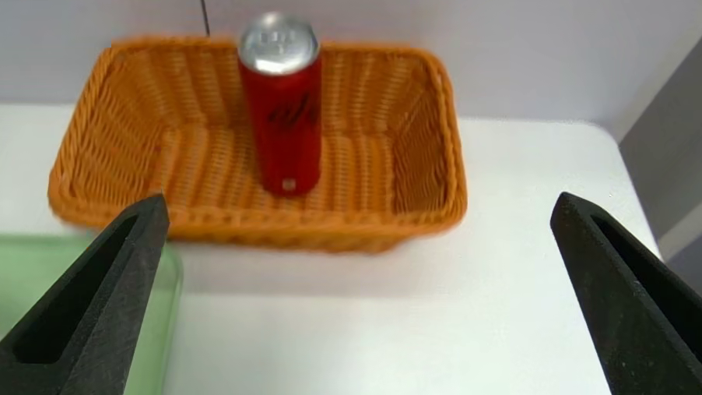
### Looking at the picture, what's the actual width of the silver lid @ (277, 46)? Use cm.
Roughly 5.0 cm.

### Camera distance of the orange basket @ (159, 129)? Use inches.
It's roughly 18.9 in from the lens.

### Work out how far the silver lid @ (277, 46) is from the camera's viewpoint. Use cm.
Estimated at 32.1 cm.

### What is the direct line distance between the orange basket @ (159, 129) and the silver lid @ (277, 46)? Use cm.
I get 20.3 cm.

